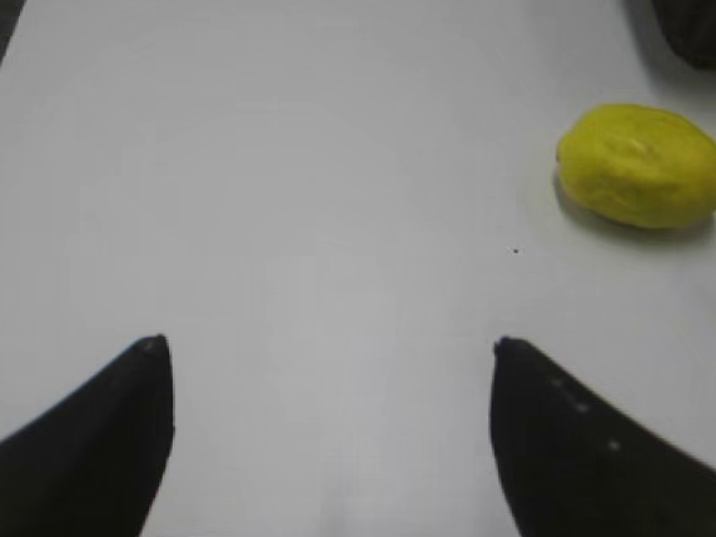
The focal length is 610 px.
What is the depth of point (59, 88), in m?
0.430
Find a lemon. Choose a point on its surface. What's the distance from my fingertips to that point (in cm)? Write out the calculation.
Where the fingertips would meet: at (330, 385), depth ≈ 12.0 cm
Lemon: at (639, 167), depth ≈ 30.4 cm
Forward = object depth − fingertip depth = 30.4 − 12.0 = 18.4 cm
Right of the fingertips ≈ 15.5 cm
Down from the fingertips ≈ -5.8 cm
Distance = √(forward² + right² + down²) = √(18.4² + 15.5² + (-5.8)²) = 24.7 cm
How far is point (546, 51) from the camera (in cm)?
41.2
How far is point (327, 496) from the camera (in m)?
0.288
